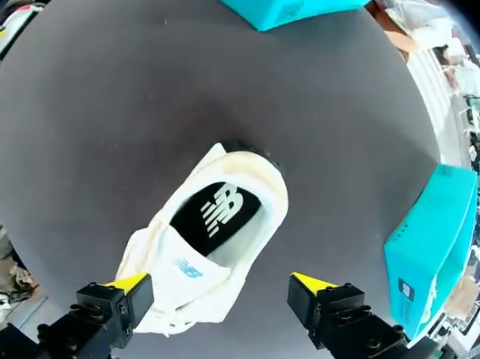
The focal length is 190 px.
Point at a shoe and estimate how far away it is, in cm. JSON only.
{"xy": [259, 196], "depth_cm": 12.0}
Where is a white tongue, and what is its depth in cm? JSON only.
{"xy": [177, 273], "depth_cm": 14.7}
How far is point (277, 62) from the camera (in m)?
0.188
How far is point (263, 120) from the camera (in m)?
0.209
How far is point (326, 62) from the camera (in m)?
0.186
